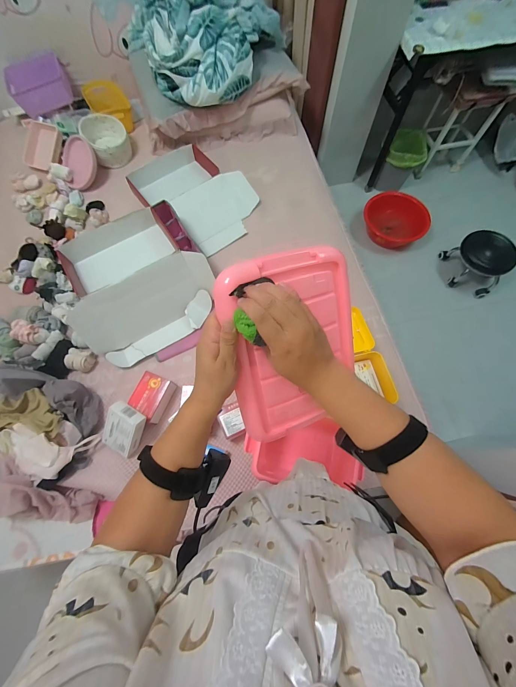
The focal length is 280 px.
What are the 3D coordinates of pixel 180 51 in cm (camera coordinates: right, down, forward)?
(-30.1, -113.9, 107.1)

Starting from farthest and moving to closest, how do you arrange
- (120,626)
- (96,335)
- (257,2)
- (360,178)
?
(360,178), (257,2), (96,335), (120,626)

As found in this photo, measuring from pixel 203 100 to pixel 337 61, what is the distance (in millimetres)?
771

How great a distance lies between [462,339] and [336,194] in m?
1.263

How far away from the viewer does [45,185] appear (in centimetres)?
128.4

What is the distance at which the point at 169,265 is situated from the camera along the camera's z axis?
0.904 meters

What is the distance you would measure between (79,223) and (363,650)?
1485 millimetres

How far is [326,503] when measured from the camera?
0.406 m

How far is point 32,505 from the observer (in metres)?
0.747

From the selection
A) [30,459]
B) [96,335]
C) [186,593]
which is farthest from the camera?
[96,335]

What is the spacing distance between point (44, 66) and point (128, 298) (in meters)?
1.333

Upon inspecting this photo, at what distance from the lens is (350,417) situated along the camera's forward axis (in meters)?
0.313

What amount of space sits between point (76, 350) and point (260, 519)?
0.901 m

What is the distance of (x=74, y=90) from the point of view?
4.693 feet

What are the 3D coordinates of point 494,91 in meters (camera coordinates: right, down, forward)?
(1.310, -1.398, 1.523)

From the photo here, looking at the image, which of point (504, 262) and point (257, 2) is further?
point (504, 262)

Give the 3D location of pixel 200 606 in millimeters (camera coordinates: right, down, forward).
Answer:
(-50, 230, 241)

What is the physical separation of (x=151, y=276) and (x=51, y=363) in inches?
18.35

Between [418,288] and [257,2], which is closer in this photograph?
[257,2]

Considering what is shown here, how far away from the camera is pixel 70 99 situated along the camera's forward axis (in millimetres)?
1367

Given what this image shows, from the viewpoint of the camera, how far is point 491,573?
20.5 cm

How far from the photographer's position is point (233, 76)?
114.4 centimetres

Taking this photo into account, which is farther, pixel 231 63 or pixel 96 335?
pixel 231 63
